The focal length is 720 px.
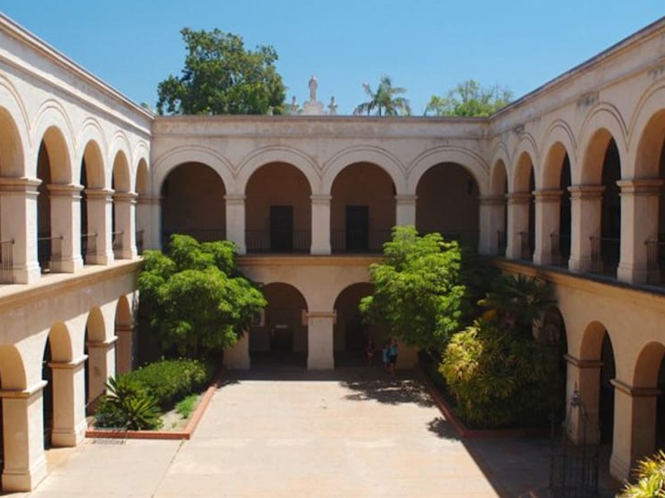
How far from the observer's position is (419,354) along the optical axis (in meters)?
23.5

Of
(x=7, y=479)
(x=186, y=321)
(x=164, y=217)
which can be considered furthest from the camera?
(x=164, y=217)

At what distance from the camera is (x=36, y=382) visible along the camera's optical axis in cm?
1296

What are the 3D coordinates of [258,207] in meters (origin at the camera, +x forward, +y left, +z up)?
(24.89, 2.59, 1.45)

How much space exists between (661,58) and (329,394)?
11.6 m

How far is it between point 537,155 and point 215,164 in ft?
31.2

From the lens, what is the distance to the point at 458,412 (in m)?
16.6

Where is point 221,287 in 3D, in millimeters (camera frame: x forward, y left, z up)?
(18573, 2875, -1011)

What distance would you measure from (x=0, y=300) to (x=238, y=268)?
34.0 feet

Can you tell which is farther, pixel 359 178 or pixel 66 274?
pixel 359 178

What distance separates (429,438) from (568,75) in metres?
8.29

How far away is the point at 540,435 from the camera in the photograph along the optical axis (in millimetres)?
15668

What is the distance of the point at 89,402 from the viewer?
17188 millimetres

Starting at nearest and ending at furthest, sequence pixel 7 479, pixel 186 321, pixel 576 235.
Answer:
pixel 7 479, pixel 576 235, pixel 186 321

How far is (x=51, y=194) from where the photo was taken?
14828 mm

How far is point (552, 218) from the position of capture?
659 inches

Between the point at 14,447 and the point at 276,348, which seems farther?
the point at 276,348

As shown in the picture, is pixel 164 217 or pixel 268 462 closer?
pixel 268 462

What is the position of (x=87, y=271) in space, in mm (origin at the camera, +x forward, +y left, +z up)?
(15424, 5307, -479)

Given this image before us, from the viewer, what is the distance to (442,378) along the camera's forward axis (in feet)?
64.4

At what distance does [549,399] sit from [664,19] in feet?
26.2

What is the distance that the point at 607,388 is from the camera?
1929 centimetres

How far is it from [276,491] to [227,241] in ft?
30.6
